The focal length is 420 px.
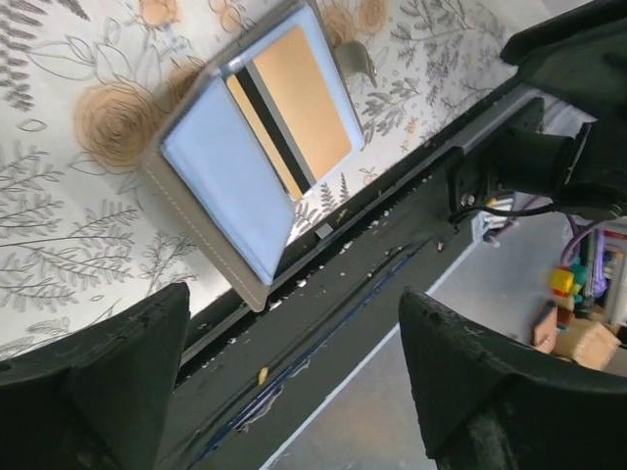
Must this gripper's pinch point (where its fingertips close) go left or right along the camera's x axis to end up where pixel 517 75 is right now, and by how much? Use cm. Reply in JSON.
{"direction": "right", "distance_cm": 10.3}

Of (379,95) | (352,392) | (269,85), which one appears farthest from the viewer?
(352,392)

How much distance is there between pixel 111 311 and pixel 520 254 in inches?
22.04

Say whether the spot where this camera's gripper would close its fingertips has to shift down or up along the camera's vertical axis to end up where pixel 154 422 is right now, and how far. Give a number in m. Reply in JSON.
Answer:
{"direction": "down", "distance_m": 0.031}

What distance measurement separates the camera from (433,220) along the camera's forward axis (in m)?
0.408

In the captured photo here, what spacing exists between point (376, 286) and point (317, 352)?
8.0 centimetres

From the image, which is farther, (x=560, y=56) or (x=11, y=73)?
(x=560, y=56)

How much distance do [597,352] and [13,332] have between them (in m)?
3.346

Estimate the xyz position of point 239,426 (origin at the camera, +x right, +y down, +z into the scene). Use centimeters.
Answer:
(-5.2, 13.4, 29.1)

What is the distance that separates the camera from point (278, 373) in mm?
310

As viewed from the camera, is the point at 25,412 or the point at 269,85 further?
the point at 269,85

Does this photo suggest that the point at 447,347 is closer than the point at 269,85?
Yes

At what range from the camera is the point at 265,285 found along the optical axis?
228 mm

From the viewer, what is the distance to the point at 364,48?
0.866 ft

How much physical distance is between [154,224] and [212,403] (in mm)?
131

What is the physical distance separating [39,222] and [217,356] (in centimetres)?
13.5

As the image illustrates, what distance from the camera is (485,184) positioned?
438mm

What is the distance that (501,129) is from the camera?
0.445 m

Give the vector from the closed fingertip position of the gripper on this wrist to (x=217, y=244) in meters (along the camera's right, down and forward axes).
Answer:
(-0.037, -0.016, 0.048)

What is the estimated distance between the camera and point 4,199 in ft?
0.541

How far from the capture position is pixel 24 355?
0.079 m

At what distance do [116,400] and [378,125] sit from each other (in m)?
0.275

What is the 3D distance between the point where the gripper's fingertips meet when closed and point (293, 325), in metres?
0.166

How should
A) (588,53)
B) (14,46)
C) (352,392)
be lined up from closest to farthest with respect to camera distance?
(14,46) → (588,53) → (352,392)

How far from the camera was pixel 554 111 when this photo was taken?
0.548 m

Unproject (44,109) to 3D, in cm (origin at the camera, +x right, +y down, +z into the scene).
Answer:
(-11.0, -5.2, 16.7)

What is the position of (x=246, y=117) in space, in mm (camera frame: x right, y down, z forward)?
(-36, -62, 222)
